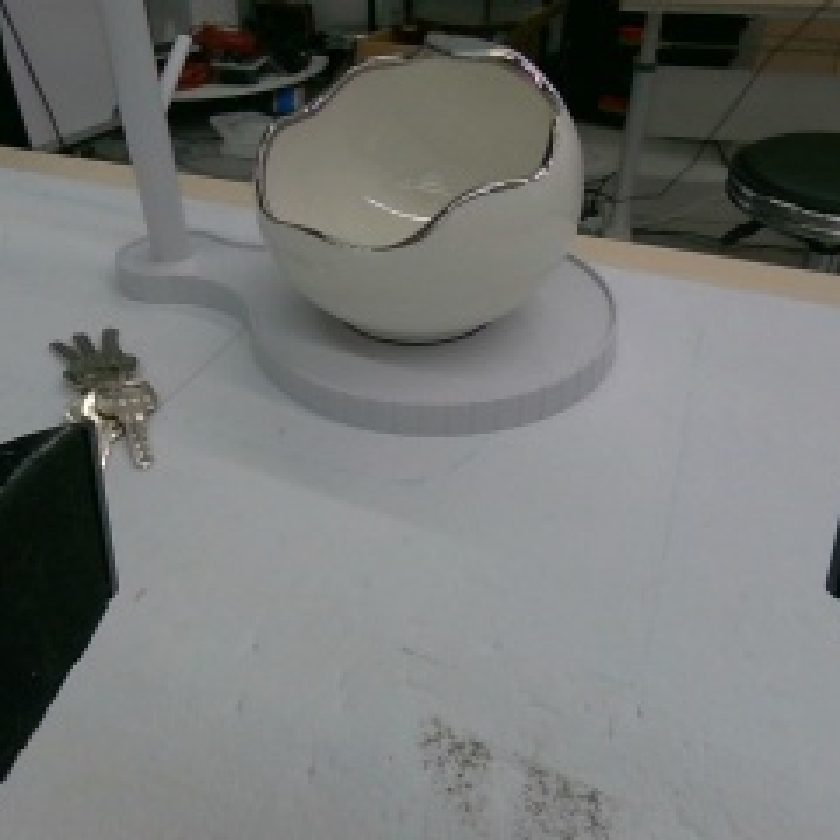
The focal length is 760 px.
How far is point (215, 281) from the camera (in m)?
0.372
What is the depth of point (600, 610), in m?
0.230
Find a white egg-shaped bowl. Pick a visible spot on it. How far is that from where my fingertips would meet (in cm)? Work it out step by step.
Where the fingertips would meet: pixel (447, 463), depth: about 11.2 cm
White egg-shaped bowl: pixel (421, 169), depth: about 36.1 cm
Forward = object depth - fingertip depth = 36.1 - 11.2 = 24.9 cm
Right of the fingertips: about 0.7 cm
Down from the fingertips: about -12.5 cm
Straight-line distance = sqrt(forward^2 + right^2 + down^2) = sqrt(24.9^2 + 0.7^2 + (-12.5)^2) = 27.9 cm
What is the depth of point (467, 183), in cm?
35.7
